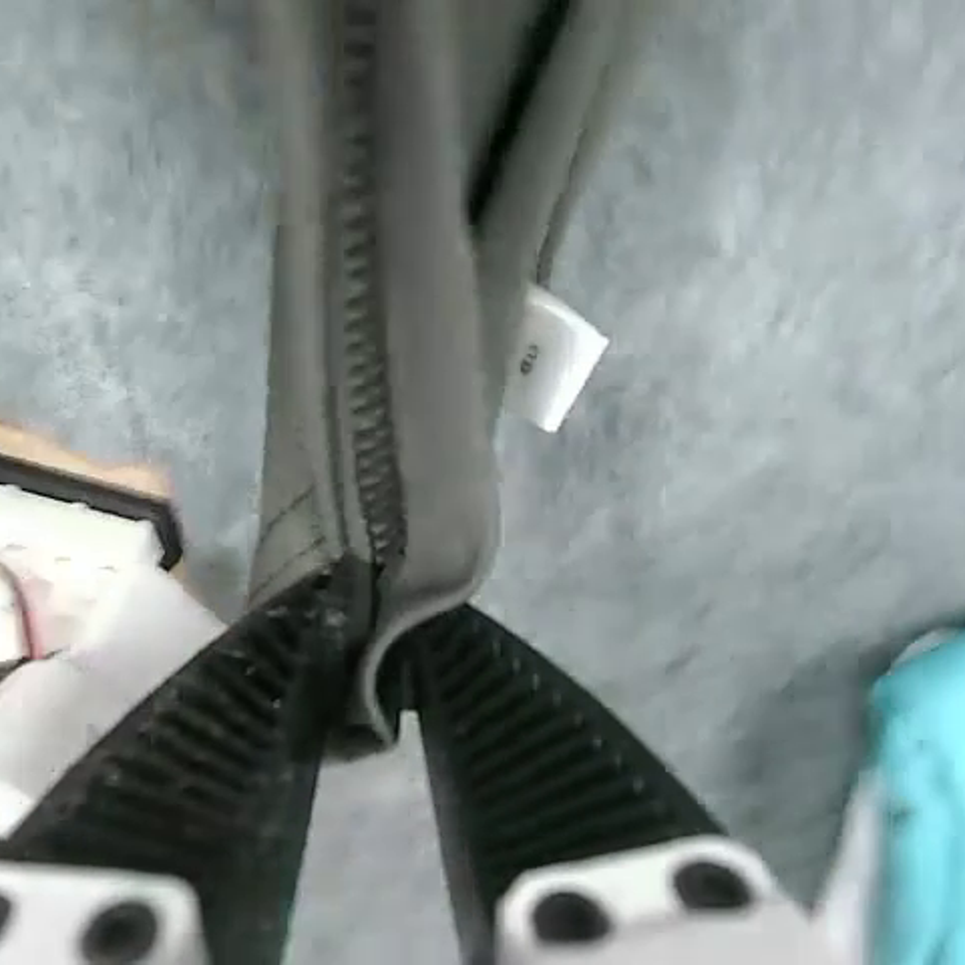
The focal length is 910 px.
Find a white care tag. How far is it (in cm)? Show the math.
Location: (551, 362)
Edges: (519, 400), (573, 310)
Apparent size = sqrt((573 - 519)^2 + (400 - 310)^2) = 105 px
Physical size ≈ 2.1 cm
Depth = focal length * physical size / apparent size = 910 * 2.1 / 105 = 18.2 cm
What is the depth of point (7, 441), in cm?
21.1
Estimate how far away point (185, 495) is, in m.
0.22
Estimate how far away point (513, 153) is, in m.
0.17
